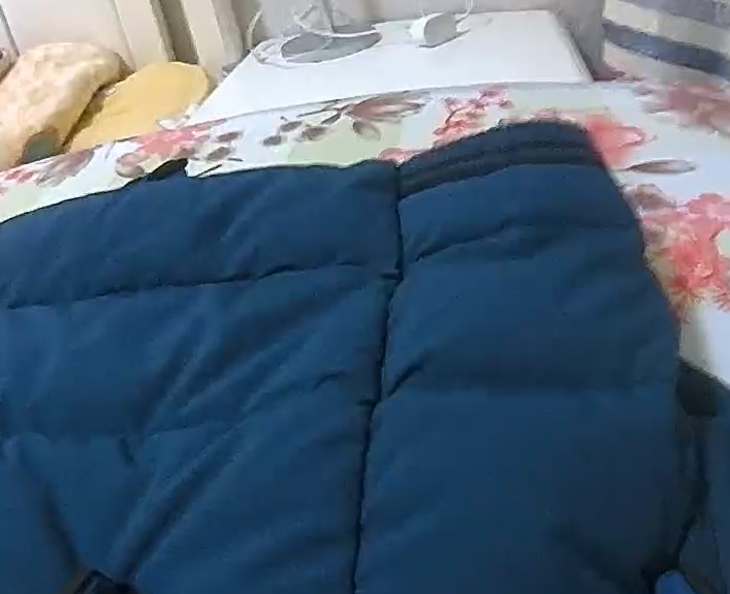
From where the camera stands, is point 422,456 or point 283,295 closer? point 422,456
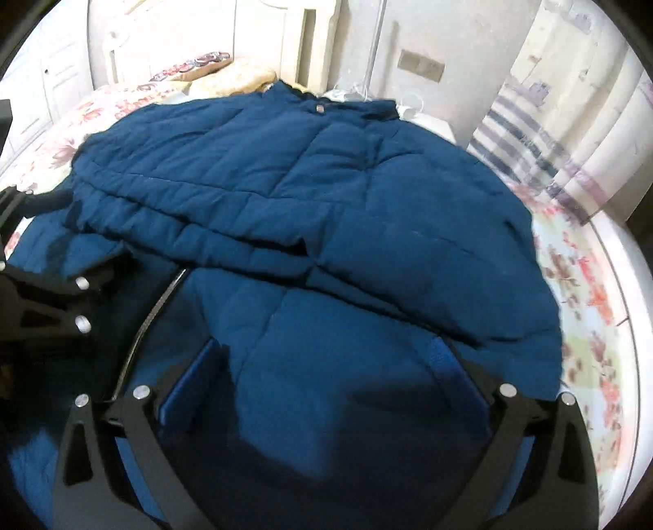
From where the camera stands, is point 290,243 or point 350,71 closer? point 290,243
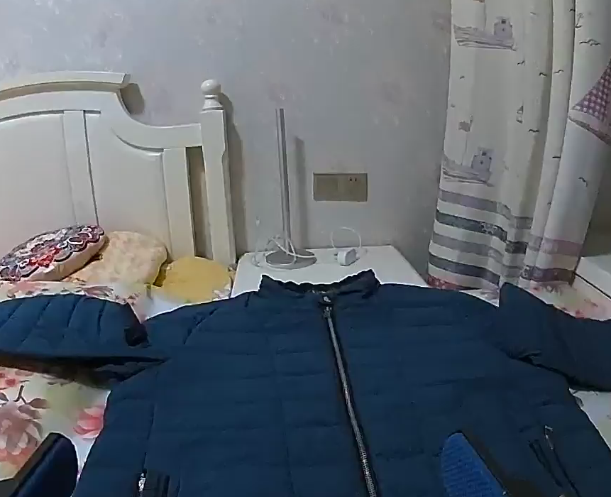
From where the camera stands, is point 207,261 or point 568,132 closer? point 568,132
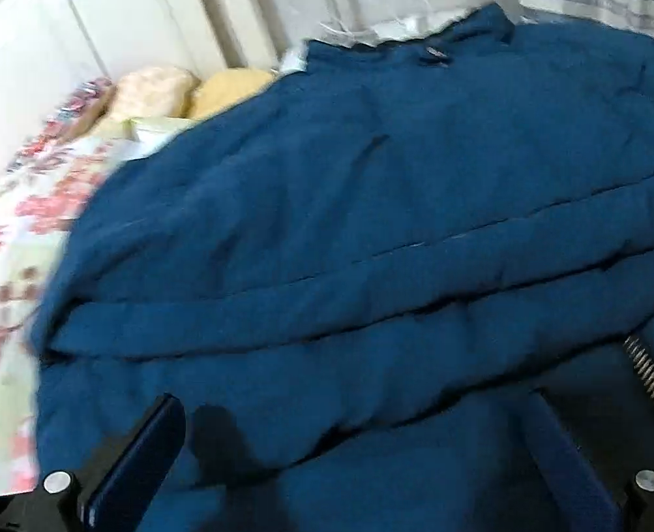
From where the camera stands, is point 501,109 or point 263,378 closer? point 263,378
